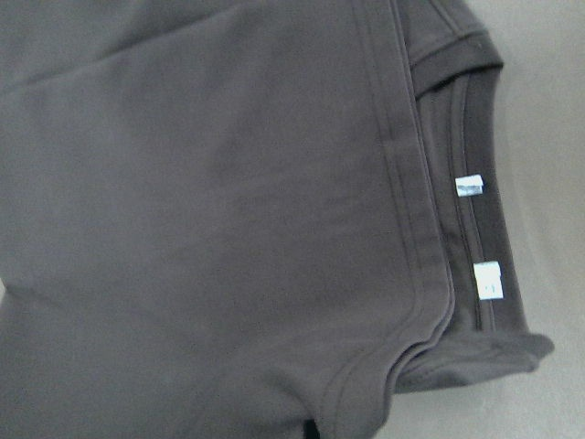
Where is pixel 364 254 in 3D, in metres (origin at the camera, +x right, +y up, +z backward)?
(0.043, -0.022, -0.255)

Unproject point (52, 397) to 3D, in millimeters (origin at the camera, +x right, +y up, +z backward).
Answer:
(-181, -135, -316)

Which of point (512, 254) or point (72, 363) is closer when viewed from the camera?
point (512, 254)

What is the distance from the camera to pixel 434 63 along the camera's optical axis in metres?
0.233

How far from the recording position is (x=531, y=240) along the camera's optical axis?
233 mm

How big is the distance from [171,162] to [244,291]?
9.8 cm

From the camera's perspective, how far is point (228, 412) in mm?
265

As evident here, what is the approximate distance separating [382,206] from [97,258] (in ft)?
0.663

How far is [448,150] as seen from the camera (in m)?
0.237

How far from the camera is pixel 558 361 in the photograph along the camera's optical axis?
23.4 centimetres

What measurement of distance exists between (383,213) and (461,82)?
83mm

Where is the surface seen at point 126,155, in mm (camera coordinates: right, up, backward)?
(-114, 43, -288)

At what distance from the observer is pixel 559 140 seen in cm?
22.5

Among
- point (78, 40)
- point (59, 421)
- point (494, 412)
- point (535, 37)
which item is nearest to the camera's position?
point (535, 37)

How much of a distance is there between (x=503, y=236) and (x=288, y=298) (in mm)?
130

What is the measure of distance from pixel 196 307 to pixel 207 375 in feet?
0.148

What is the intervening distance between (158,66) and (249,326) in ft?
0.588

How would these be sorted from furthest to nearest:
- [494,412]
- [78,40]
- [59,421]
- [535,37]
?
[59,421], [78,40], [494,412], [535,37]

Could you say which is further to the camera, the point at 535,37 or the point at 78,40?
the point at 78,40

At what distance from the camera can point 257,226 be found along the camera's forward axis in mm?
272

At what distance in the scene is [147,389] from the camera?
292mm

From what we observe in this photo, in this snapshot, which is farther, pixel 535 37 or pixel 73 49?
pixel 73 49

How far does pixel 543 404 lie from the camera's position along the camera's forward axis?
238 millimetres
